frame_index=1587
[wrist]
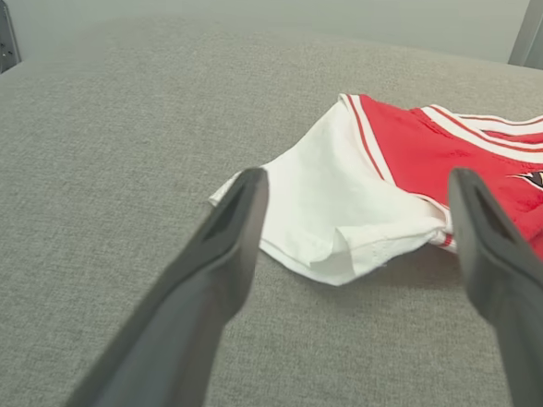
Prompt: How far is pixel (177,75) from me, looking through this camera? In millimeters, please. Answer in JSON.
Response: {"result_mm": 398}

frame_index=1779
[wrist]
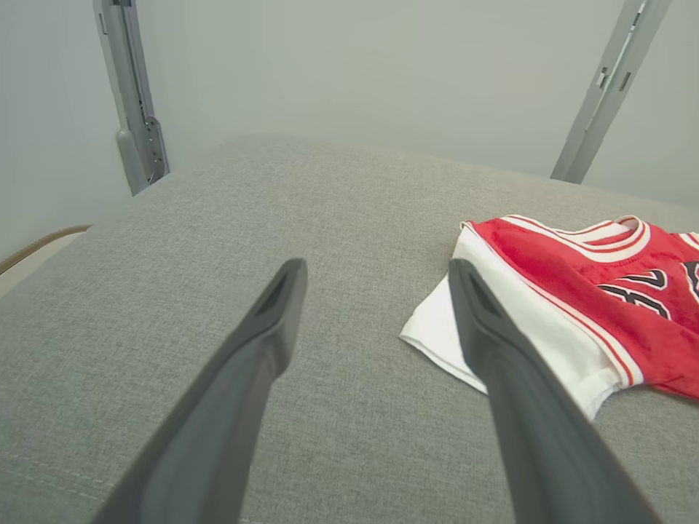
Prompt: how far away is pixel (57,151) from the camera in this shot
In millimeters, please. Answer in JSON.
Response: {"result_mm": 615}

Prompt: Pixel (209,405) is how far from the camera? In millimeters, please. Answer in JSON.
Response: {"result_mm": 64}

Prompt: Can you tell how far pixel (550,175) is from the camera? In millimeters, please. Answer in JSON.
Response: {"result_mm": 785}

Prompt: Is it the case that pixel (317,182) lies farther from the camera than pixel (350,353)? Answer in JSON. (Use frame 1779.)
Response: {"result": true}

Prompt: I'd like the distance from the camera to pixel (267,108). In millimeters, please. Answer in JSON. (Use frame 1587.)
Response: {"result_mm": 355}

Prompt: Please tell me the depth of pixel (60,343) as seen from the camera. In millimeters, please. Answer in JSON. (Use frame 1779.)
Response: {"result_mm": 224}

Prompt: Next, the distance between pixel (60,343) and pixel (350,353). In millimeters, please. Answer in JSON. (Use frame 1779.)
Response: {"result_mm": 181}

